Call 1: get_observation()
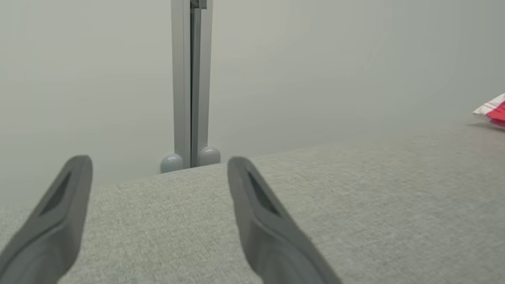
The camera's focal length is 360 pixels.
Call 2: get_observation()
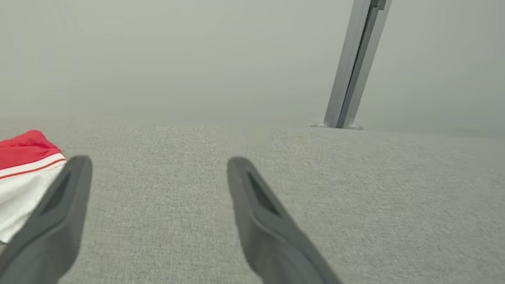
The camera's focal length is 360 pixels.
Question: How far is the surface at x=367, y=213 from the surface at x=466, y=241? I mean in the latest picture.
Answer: Estimated: 6.9 cm.

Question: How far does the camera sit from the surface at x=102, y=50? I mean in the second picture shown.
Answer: The depth is 66.7 cm.

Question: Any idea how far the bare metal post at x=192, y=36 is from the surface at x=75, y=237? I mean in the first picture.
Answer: Best guess: 48.8 cm.

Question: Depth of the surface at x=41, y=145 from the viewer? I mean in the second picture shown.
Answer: I'd estimate 31.8 cm.

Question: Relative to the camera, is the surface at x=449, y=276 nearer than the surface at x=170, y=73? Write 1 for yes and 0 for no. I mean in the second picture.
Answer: 1

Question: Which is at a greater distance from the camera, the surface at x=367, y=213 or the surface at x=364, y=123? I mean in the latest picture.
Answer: The farther one is the surface at x=364, y=123.

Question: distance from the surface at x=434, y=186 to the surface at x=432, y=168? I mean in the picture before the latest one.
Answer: I'd say 3.7 cm.

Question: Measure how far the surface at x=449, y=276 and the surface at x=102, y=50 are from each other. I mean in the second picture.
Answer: That's roughly 64.5 cm.

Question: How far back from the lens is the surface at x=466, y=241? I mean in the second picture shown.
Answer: Around 30.0 cm.

